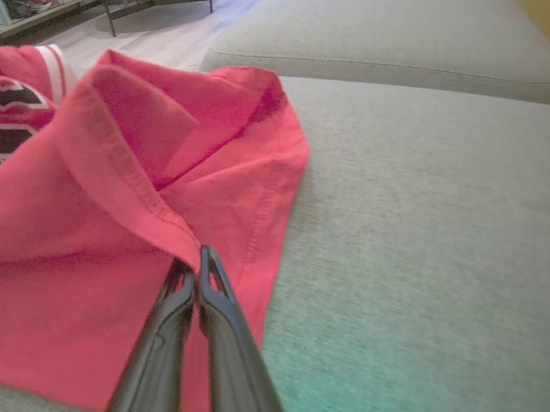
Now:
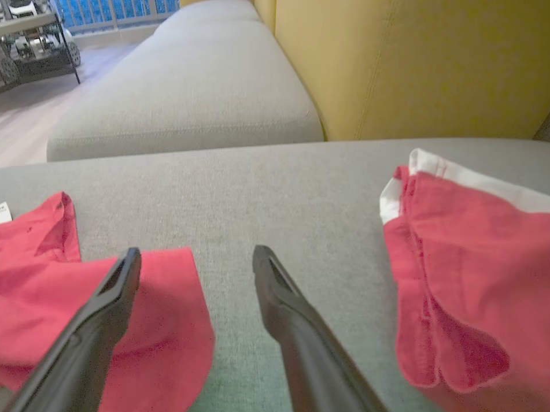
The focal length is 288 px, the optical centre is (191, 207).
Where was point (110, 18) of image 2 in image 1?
out of view
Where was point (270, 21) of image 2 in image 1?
out of view
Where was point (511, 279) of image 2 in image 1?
out of view
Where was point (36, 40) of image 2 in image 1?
out of view
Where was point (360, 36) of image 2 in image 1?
out of view
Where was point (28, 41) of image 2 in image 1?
out of view
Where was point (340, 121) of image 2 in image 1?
out of view
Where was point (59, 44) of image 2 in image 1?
out of view
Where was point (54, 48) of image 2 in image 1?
out of view
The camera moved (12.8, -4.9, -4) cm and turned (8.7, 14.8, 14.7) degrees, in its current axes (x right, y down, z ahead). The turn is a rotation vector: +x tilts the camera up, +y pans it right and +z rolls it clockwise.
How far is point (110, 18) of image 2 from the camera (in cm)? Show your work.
In image 1: out of view, so can't triangulate
Depth by eye ≈ 304.4 cm
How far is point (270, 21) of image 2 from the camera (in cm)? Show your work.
In image 1: out of view, so can't triangulate
Depth by eye ≈ 121.9 cm
